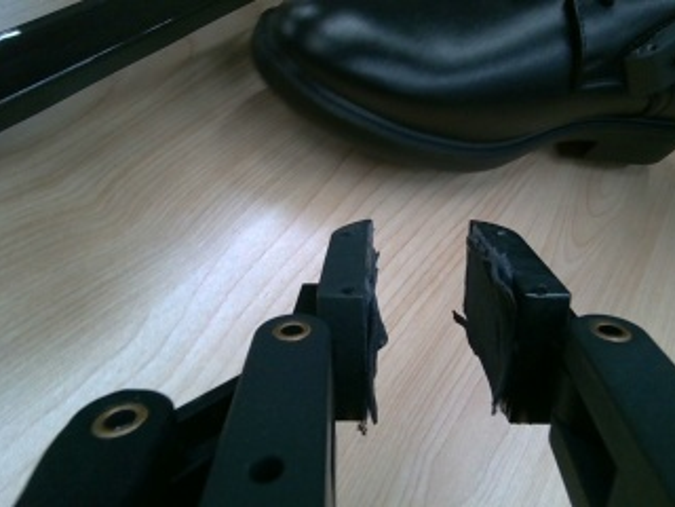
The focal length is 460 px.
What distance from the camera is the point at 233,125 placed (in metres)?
0.219

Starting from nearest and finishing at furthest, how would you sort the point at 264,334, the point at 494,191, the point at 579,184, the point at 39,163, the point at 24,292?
1. the point at 264,334
2. the point at 24,292
3. the point at 39,163
4. the point at 494,191
5. the point at 579,184

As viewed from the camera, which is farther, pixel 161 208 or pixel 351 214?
pixel 351 214

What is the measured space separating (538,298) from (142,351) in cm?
14.2

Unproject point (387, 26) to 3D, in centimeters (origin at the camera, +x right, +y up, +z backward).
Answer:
(2.0, 9.0, -18.0)

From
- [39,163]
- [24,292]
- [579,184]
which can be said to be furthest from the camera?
[579,184]

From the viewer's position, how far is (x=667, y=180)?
1.014ft

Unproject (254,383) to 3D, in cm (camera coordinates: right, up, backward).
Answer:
(-1.1, -1.7, -6.2)

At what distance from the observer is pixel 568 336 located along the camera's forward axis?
0.232 ft

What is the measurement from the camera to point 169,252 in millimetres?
185

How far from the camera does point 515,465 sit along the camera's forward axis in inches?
7.45

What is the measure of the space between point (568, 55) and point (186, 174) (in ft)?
0.565

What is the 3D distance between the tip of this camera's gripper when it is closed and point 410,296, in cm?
10.1

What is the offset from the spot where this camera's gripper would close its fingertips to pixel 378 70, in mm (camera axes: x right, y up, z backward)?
(-3, 74, -71)

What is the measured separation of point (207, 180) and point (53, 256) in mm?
64

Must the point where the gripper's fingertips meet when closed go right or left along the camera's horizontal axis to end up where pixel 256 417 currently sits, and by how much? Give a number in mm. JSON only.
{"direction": "left", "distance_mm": 29}

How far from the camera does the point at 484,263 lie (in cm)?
9.3

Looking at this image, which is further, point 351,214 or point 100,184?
point 351,214

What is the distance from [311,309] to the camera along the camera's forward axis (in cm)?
8.6

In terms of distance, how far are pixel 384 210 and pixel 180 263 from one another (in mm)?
97

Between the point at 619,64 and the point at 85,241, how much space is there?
23.4cm

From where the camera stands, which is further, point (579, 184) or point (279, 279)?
point (579, 184)

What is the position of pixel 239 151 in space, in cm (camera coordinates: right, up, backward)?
(-4.4, 4.7, -21.4)

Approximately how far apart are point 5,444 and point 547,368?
0.158 metres

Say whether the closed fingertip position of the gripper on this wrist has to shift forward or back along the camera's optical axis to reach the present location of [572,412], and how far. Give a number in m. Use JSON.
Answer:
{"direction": "back", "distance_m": 0.040}

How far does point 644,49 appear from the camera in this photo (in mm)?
185

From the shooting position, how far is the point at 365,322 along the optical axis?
7.7 centimetres
